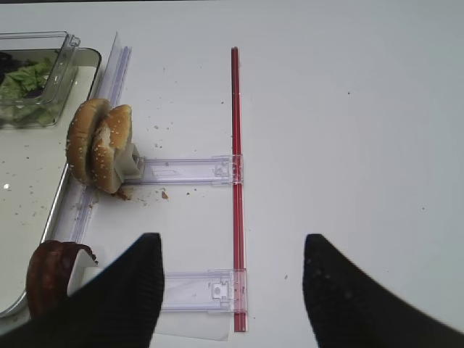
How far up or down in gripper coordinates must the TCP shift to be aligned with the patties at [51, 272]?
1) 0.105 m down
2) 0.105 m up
1

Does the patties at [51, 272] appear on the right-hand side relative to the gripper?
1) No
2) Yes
1

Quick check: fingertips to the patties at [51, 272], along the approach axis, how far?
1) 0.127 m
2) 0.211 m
1

